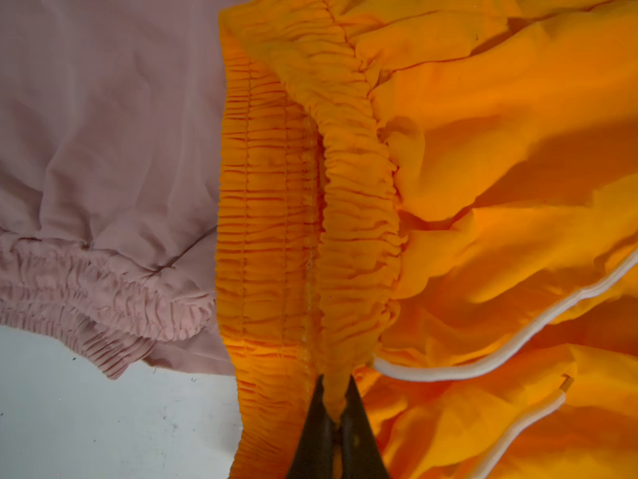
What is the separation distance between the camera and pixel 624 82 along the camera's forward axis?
13.6 centimetres

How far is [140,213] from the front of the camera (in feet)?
0.508

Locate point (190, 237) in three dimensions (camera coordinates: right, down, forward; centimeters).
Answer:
(-7.2, -0.1, 15.7)

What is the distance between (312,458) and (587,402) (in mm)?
185

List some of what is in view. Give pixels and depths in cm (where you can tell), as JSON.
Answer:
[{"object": "white drawstring", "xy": [532, 331]}, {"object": "dusty pink shorts", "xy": [76, 145], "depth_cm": 16.1}]

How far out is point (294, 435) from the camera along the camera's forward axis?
0.109 meters

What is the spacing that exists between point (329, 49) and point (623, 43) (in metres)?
0.155

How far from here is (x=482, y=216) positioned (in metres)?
0.140

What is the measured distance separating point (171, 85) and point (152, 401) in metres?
0.198

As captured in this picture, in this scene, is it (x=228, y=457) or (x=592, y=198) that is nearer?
(x=592, y=198)

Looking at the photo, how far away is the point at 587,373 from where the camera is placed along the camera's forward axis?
0.470ft

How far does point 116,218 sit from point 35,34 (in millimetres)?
105

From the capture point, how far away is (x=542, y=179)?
0.466 feet

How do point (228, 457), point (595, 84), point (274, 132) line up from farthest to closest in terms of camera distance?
point (228, 457) → point (595, 84) → point (274, 132)

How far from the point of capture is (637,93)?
0.138 m

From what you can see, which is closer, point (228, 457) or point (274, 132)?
point (274, 132)

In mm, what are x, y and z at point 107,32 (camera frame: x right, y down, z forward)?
(-118, -109, 155)

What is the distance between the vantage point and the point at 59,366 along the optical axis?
207 mm
